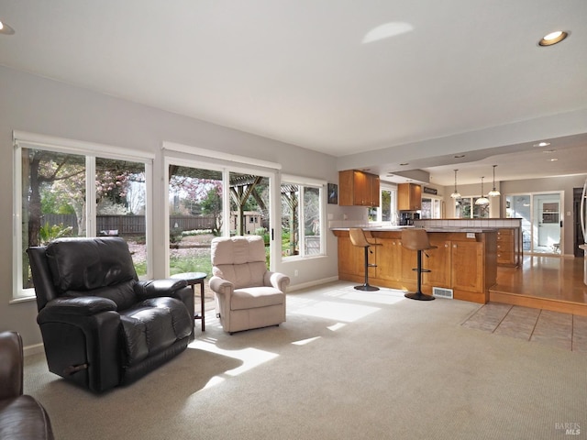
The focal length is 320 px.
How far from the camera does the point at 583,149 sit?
591 centimetres

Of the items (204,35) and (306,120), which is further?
(306,120)

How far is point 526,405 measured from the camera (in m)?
2.02

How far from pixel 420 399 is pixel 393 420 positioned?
1.06 ft

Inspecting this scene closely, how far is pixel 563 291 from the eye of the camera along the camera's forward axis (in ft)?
15.1

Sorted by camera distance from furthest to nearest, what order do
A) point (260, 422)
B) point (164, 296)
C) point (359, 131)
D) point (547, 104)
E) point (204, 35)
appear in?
point (359, 131), point (547, 104), point (164, 296), point (204, 35), point (260, 422)

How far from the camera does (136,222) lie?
3.62 meters

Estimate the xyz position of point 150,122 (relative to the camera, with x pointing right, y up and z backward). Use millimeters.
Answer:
(-1661, 1138, -3676)

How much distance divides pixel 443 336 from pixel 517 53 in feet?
8.63

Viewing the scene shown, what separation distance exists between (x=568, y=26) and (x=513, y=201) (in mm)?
9502

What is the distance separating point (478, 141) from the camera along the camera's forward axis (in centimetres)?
461

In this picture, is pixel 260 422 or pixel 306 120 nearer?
pixel 260 422

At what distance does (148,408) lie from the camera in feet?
6.62

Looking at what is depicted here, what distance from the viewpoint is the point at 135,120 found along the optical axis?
140 inches

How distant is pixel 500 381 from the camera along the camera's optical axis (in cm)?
231

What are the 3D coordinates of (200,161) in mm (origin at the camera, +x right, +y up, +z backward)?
(-1227, 768, -4160)

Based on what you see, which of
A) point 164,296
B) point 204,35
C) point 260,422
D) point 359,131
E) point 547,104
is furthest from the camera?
point 359,131

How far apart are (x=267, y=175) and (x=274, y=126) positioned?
2.87 ft

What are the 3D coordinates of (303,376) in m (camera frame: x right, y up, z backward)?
(0.07, -1.20, -2.41)

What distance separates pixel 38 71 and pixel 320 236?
466 cm

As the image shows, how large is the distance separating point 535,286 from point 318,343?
13.1ft

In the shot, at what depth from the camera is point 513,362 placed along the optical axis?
8.63 ft
